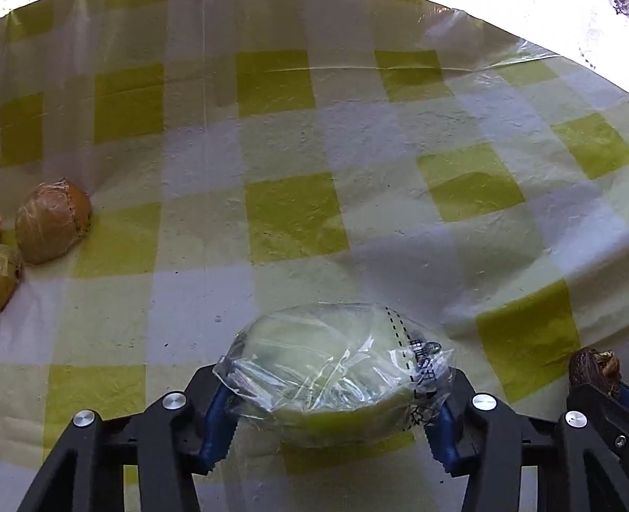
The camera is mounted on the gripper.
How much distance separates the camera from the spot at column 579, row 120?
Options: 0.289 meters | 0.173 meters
0.173 meters
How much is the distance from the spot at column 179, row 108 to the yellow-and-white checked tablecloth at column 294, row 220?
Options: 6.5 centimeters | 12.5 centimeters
12.5 centimeters
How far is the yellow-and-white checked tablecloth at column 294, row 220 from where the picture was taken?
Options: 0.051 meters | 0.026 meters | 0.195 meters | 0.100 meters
0.195 meters
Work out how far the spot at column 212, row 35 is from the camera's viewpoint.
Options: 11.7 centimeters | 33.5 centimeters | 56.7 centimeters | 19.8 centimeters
19.8 centimeters
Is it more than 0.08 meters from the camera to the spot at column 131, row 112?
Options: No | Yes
Yes
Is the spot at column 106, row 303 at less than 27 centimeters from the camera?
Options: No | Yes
Yes
